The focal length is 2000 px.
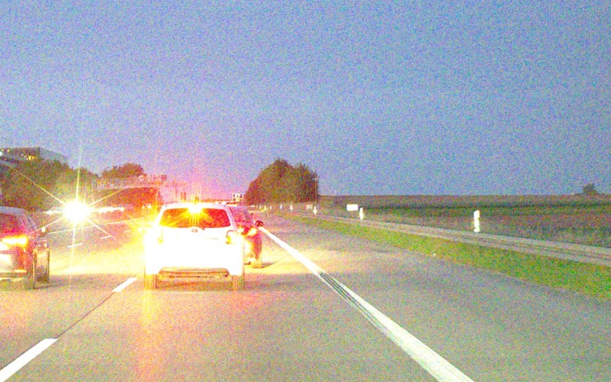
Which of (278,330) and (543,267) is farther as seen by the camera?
(543,267)

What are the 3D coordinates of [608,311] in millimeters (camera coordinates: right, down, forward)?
(4178, 1655, 27611)

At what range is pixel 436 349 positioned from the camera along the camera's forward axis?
20573 mm

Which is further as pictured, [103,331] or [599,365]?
[103,331]

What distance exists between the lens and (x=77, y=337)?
2182cm

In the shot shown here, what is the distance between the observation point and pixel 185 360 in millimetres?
19054

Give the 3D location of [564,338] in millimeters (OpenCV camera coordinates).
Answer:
(2894, 1637, 22402)

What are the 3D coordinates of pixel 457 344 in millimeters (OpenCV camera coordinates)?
(1621, 1619, 21288)

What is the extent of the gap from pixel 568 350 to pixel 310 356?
2.79 meters

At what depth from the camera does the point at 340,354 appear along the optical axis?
19.9m

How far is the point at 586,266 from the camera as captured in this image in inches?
1395

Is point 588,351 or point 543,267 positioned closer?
point 588,351

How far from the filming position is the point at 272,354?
782 inches

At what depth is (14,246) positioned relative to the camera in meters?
32.0

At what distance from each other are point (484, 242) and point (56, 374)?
36728mm

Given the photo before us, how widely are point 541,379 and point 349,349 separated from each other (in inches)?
140

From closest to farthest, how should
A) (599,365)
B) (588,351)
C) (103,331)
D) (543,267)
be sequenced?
1. (599,365)
2. (588,351)
3. (103,331)
4. (543,267)

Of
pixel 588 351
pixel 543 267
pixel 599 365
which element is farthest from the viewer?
pixel 543 267

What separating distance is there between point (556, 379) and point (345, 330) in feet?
21.6

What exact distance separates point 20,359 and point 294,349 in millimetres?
2944

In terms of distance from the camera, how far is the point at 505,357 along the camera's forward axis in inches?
770

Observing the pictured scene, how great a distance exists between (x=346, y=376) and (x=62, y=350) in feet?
12.5

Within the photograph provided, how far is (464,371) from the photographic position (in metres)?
17.9
